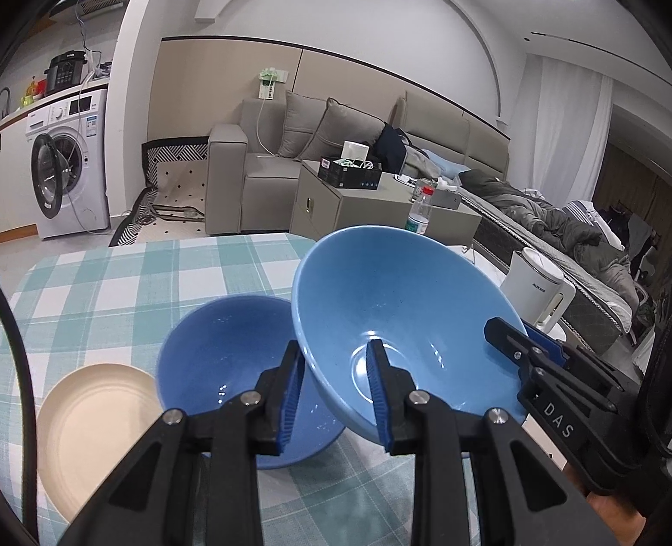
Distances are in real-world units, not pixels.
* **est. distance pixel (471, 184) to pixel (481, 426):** 196.7 cm
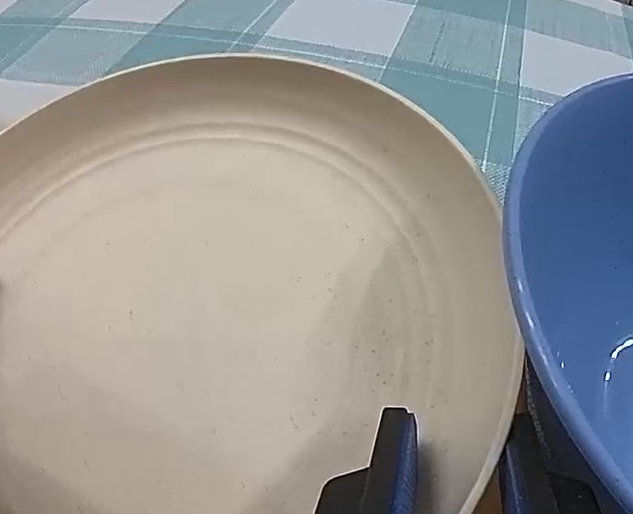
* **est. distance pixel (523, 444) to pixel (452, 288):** 5.7 cm
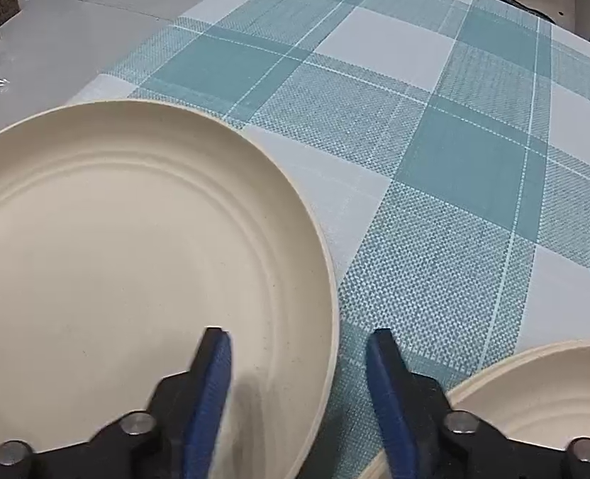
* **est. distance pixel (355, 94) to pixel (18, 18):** 158.9 cm
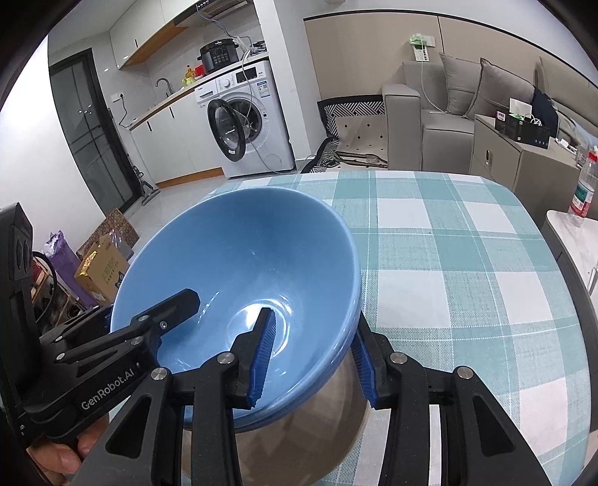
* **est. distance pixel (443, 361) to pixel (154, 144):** 265.0 cm
